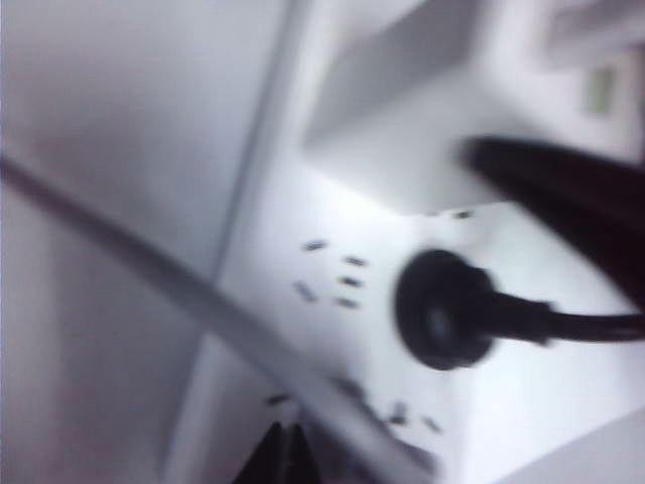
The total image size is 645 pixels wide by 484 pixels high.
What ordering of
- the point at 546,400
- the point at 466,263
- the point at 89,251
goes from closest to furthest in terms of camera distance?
the point at 89,251 < the point at 466,263 < the point at 546,400

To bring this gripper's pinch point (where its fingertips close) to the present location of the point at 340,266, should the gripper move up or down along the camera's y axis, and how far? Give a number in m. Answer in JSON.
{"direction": "up", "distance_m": 0.031}

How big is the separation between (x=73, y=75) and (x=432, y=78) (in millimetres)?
92

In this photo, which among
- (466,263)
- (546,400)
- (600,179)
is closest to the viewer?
(600,179)

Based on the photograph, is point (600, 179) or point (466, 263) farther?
point (466, 263)

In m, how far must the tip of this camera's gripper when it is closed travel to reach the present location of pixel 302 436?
0.011

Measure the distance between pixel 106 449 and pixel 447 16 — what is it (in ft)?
0.415

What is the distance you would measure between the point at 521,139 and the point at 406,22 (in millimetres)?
38

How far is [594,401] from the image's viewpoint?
22.8 cm

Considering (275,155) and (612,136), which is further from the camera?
(275,155)

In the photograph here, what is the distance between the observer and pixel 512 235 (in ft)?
0.658

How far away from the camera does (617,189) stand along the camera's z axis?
3.02 inches

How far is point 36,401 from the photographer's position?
108 mm

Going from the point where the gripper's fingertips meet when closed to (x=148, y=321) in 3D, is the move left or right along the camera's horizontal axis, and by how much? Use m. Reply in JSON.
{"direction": "left", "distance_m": 0.039}

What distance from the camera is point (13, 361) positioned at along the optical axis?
0.107 m

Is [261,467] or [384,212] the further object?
[384,212]

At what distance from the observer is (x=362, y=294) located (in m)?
0.133

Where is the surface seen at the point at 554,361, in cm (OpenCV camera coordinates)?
(10.3, 5.5, 21.3)

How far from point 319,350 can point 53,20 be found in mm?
110

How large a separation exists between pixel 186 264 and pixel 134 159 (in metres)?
0.031

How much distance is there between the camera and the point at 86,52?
4.70 inches

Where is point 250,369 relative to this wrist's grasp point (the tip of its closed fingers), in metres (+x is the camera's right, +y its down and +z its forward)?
(-0.011, -0.006, 0.022)

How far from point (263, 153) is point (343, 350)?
0.208 feet

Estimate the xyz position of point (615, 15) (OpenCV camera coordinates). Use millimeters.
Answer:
(47, -38, 76)

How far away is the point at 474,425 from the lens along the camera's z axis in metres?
0.183

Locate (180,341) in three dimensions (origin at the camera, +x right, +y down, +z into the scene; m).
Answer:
(-0.041, 0.027, 0.126)

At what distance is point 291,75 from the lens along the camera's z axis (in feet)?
0.437
